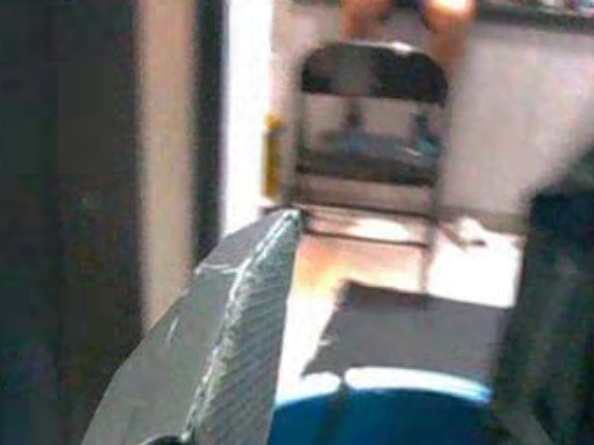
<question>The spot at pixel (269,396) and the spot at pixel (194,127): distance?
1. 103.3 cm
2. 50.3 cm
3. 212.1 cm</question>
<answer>1</answer>
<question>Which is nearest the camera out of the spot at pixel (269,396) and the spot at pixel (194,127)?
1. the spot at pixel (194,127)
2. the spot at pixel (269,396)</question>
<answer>2</answer>
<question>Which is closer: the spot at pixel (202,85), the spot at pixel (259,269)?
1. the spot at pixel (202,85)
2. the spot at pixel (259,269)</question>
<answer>2</answer>
